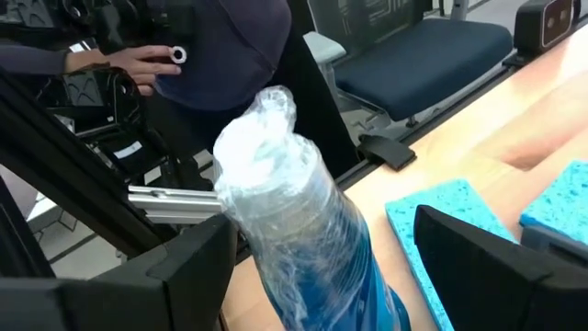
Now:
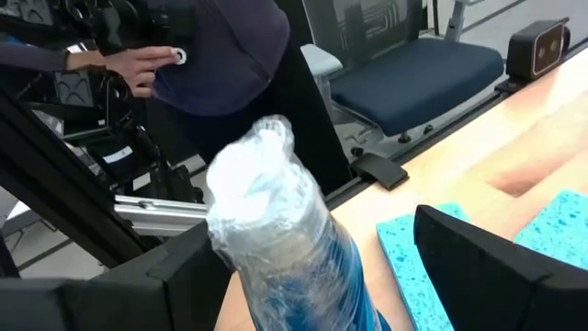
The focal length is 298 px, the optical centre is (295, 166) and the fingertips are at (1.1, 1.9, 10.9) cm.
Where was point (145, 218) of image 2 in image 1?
[159, 206]
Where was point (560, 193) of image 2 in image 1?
[571, 164]
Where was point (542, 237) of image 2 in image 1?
[553, 208]
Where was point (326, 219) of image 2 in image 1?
[332, 188]
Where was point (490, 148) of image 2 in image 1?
[498, 123]
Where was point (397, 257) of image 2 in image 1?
[407, 235]
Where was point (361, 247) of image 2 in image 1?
[370, 225]
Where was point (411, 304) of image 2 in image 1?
[421, 279]
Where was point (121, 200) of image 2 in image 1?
[135, 190]
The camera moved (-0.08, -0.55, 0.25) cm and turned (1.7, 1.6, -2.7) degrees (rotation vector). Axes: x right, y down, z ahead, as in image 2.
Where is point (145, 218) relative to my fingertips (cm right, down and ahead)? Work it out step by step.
Match in image 1: (159, 206)
Lens distortion: small
Corrected for the turn = (159, 206) rotated by (-1.7, -1.6, 2.7) degrees = (146, 209)
Shift in y = 209 - 218 = -9 px, too small to triangulate
Estimated depth ≈ 19.7 cm
Right of the camera = (x - centre x) · depth / focal length = (145 - 295) · 19.7 / 298 = -9.9 cm
Down from the camera = (y - centre y) · depth / focal length = (218 - 166) · 19.7 / 298 = 3.4 cm
From the fingertips = (right, down, depth) - fingertips = (-9.9, 3.4, 19.7) - (1.1, 1.9, 10.9) = (-11.0, 1.5, 8.8) cm
Is that point where the fingertips would close? no
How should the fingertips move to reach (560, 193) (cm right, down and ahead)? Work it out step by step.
Match in image 1: (571, 164)
Lens distortion: small
Corrected for the turn = (571, 164) rotated by (-1.7, -1.6, 2.7) degrees = (556, 185)
Shift in y = 185 - 193 = -8 px, too small to triangulate
Estimated depth ≈ 19.2 cm
Right of the camera ≈ 17.4 cm
Down from the camera ≈ 1.8 cm
From the fingertips = (right, down, depth) - fingertips = (17.4, 1.8, 19.2) - (1.1, 1.9, 10.9) = (16.3, -0.1, 8.3) cm
Is that point where the fingertips would close? no
